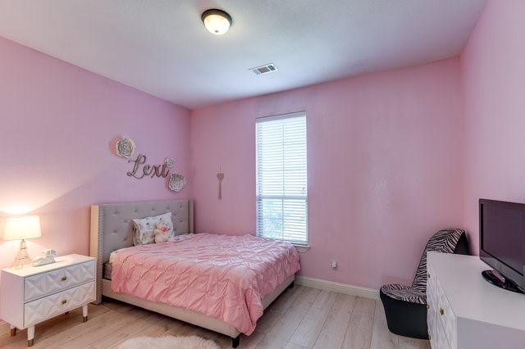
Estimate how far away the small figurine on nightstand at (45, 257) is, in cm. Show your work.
Endpoints: (32, 261), (56, 256)
Actual size ≈ 23.6 cm
Apparent size = sqrt((56 - 32)^2 + (261 - 256)^2) = 25 px
Focal length ≈ 250 px
Depth = focal length * actual size / apparent size = 250 * 23.6 / 25 = 236.0 cm
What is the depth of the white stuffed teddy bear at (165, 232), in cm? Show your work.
Endpoints: (160, 222), (160, 242)
Actual size ≈ 27.2 cm
Apparent size = 242 - 222 = 20 px
Depth = focal length * actual size / apparent size = 250 * 27.2 / 20 = 340.0 cm
